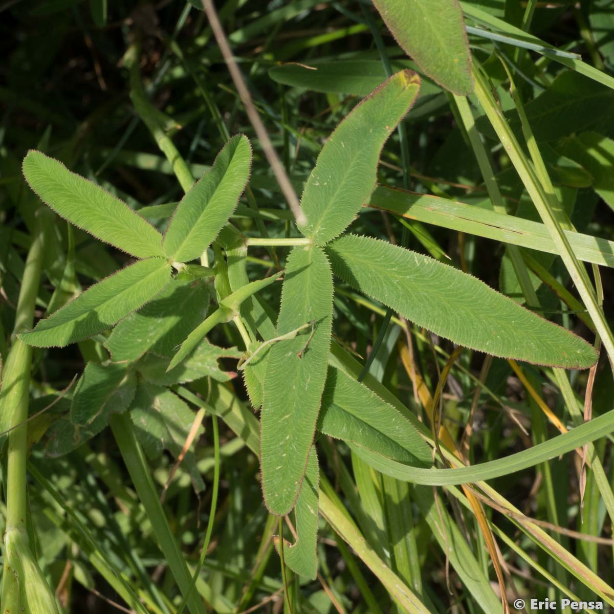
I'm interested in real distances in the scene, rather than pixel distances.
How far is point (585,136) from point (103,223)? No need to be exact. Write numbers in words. Four inches
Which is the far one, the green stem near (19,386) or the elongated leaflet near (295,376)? The green stem
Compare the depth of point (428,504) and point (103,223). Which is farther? Point (428,504)
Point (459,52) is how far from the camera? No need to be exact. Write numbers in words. Five inches
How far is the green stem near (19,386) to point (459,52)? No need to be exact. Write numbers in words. Four inches
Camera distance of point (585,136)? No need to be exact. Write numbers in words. Seven inches
